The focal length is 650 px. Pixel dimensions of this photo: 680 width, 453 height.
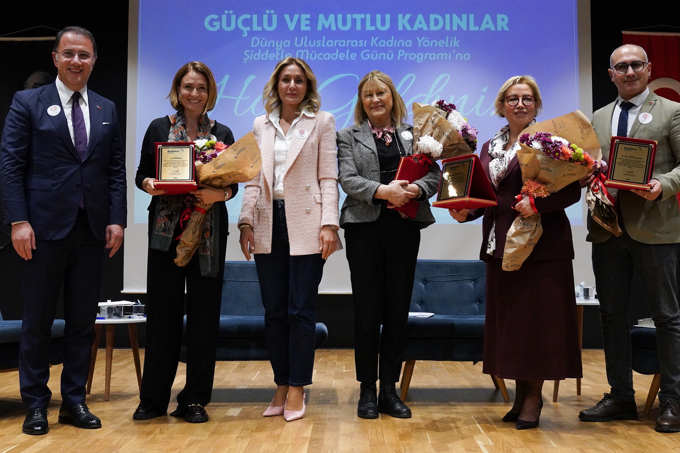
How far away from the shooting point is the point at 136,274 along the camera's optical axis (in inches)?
224

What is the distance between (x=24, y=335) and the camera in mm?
2720

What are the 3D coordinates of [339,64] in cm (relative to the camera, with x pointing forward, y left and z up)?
(558, 0, 140)

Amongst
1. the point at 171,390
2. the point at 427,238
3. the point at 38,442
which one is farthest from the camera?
the point at 427,238

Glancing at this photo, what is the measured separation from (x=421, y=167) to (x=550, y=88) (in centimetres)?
323

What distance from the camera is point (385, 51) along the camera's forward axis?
221 inches

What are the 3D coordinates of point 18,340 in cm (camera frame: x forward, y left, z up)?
(311, 151, -53)

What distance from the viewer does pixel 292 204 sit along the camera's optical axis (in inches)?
113

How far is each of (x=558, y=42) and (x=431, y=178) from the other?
11.2ft

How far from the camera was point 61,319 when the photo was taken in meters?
3.24

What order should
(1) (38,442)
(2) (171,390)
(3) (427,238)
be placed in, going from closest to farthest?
(1) (38,442) → (2) (171,390) → (3) (427,238)

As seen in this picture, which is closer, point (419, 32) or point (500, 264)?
point (500, 264)

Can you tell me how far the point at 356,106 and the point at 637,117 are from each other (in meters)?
1.27

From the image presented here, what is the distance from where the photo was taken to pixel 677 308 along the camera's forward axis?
2785 mm

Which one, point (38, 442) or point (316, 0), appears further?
point (316, 0)

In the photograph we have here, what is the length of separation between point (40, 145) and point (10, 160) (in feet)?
0.42

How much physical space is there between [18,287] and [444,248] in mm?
3798

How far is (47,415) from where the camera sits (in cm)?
275

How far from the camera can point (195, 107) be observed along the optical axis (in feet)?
9.49

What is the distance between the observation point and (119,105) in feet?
19.4

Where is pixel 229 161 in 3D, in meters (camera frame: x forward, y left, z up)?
(2.65, 0.45, 0.26)

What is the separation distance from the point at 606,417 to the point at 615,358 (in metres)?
0.26

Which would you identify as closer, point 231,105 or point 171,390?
point 171,390
